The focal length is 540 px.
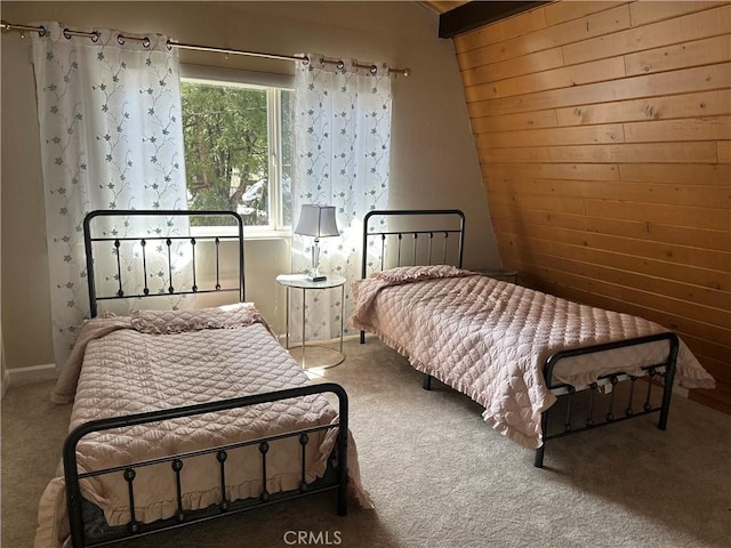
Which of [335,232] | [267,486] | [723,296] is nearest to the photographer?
[267,486]

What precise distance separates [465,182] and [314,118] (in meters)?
1.44

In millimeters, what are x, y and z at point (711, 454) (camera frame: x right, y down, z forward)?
(1735, 909, 2689)

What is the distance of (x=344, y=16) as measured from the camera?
378 centimetres

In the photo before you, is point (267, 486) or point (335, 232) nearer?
point (267, 486)

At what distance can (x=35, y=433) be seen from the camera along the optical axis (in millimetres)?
2713

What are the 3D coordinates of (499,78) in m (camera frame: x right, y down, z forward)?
(0.94, -1.38, 3.76)

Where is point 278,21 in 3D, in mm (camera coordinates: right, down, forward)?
(-584, -1691, 3578)

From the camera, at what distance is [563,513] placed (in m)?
2.22

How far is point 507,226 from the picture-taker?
4496mm

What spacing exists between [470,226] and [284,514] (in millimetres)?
3037

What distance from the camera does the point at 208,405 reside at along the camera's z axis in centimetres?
177

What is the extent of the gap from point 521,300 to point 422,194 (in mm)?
1337

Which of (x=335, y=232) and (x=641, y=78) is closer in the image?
(x=641, y=78)

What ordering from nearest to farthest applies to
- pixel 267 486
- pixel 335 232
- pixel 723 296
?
pixel 267 486 < pixel 723 296 < pixel 335 232

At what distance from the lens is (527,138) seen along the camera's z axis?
3.77m

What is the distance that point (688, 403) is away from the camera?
10.7 ft

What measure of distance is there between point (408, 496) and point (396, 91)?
9.60ft

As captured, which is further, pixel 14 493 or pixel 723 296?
pixel 723 296

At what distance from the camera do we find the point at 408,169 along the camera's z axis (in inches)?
166

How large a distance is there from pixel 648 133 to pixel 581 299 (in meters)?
1.51

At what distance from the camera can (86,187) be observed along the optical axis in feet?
10.4

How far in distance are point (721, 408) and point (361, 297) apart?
91.0 inches
